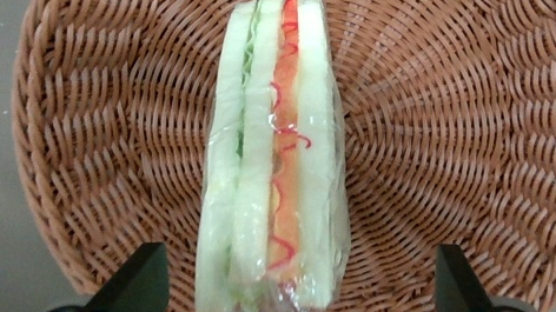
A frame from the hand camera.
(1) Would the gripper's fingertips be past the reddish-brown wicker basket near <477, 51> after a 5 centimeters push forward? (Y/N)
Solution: N.
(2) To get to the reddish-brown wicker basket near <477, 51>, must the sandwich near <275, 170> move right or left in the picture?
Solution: Right.
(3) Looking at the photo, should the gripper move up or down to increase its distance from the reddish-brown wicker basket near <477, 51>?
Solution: Down.
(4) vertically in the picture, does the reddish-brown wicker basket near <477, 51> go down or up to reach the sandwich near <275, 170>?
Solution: Down.
